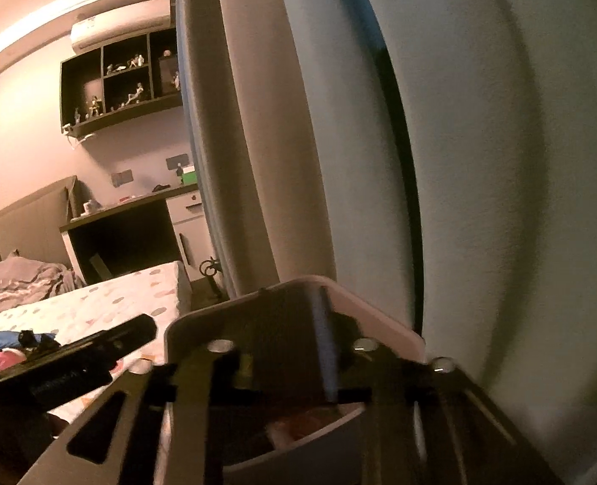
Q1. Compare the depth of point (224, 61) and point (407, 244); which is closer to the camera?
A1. point (407, 244)

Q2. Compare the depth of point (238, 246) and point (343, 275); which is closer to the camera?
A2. point (343, 275)

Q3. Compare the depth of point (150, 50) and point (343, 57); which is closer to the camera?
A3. point (343, 57)

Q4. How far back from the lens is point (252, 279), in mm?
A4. ~503 mm

